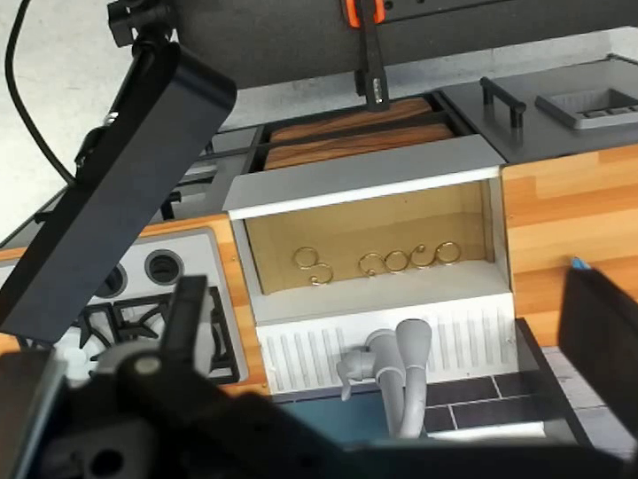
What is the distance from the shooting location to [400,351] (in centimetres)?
83.8

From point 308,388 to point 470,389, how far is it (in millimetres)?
221

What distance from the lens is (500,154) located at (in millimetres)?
831

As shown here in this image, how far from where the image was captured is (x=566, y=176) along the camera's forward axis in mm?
750

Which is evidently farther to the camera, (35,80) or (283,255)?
(35,80)

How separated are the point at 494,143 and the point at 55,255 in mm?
677

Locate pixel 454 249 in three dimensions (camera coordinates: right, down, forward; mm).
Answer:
(186, 14, 912)

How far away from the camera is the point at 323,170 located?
0.95m

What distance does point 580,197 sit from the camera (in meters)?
0.76

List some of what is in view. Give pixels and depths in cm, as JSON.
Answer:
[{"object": "faucet", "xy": [415, 358], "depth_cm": 82.2}]

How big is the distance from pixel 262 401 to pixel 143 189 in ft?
0.75

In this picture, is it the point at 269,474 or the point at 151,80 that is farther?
the point at 151,80

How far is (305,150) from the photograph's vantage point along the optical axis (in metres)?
1.11

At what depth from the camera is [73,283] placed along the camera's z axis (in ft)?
1.08

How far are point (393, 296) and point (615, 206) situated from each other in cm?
28.8

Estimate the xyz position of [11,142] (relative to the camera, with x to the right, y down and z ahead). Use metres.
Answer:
(-0.689, -0.218, 1.419)

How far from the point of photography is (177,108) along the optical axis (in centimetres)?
28.3

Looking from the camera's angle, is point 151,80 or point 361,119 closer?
point 151,80
